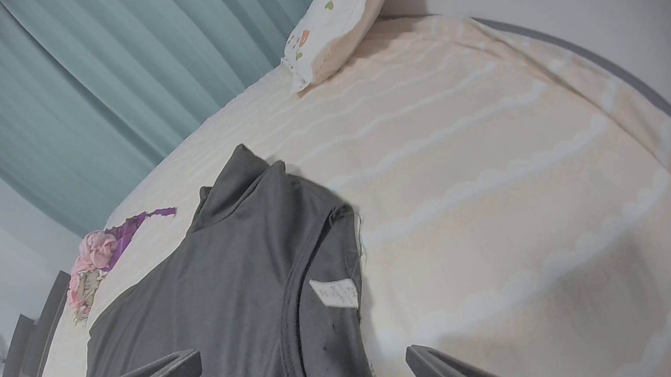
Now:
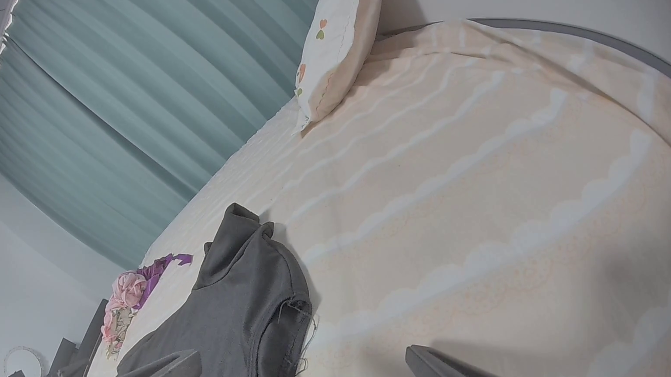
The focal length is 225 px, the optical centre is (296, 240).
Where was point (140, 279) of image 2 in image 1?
[110, 239]
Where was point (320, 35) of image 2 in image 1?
[329, 6]
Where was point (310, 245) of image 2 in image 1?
[332, 177]
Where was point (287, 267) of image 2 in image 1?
[315, 192]
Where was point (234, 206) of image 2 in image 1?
[242, 146]
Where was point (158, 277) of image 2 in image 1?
[130, 235]
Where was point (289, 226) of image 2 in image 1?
[302, 166]
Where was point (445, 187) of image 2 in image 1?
[452, 134]
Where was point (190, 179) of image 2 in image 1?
[160, 144]
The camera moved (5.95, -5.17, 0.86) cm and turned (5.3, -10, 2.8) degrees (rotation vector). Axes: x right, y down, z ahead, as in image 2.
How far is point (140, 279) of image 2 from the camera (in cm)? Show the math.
Same point in image 1: (110, 239)
Lens distortion: too large to triangulate
Depth ~ 68.3 cm
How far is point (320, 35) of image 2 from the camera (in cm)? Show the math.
Same point in image 1: (329, 6)
Lens distortion: too large to triangulate
Depth ~ 35.4 cm
